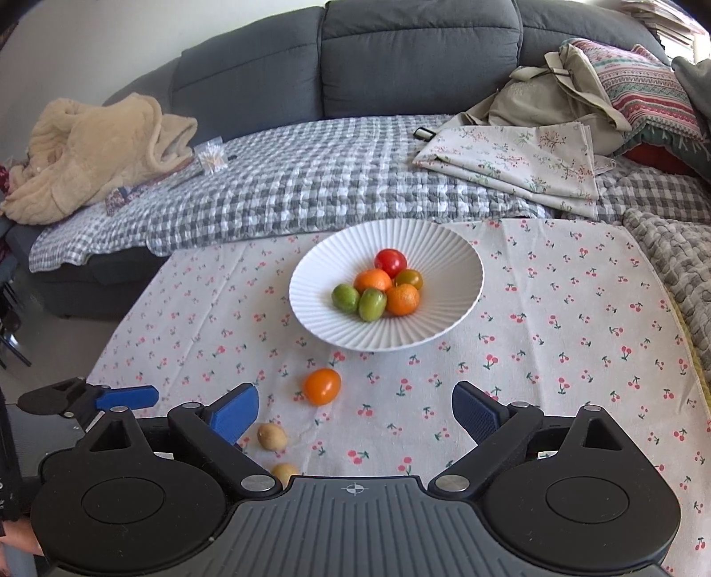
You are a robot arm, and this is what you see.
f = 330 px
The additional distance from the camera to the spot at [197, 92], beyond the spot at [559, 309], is 56.2 cm.
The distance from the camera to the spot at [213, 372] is 35.8 cm.
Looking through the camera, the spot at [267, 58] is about 79.9 cm away.
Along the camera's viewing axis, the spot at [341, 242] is 42.5 cm out.
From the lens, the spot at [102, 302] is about 84.6 cm away.
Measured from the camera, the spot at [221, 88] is 86.2 cm away.
